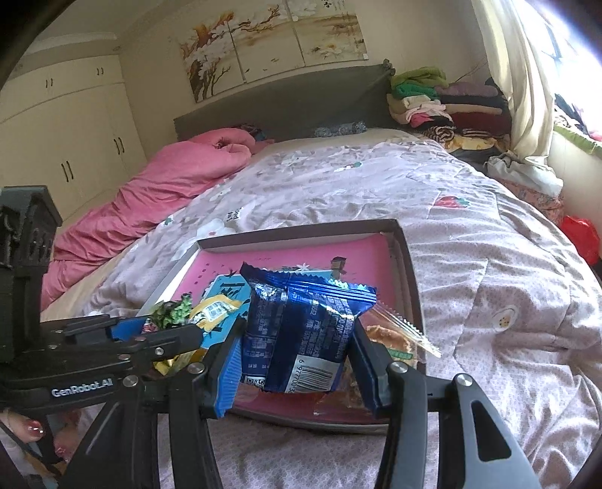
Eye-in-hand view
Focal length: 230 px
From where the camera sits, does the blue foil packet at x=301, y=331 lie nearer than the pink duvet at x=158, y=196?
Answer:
Yes.
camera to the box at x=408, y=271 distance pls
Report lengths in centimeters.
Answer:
Depth: 19.8 cm.
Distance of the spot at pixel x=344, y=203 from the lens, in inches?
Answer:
Somewhere near 16.5 in.
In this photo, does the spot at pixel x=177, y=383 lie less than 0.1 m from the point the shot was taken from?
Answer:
Yes.
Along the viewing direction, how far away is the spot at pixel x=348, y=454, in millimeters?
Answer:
Its depth is about 110 mm.
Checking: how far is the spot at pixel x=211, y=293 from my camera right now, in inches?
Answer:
I'd say 11.1 in.
